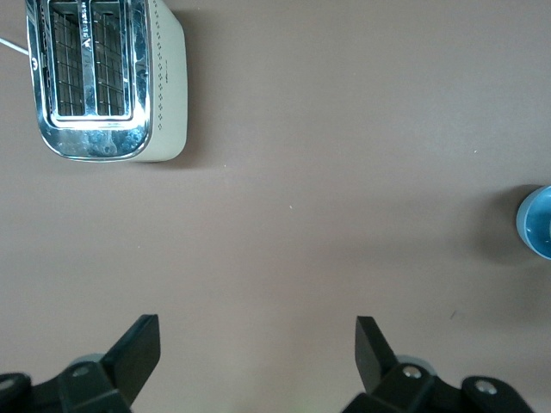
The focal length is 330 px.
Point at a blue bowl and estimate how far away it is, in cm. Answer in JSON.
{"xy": [535, 211], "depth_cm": 54.8}
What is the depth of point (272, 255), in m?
0.625
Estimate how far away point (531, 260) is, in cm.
60.9
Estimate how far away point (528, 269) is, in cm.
61.2
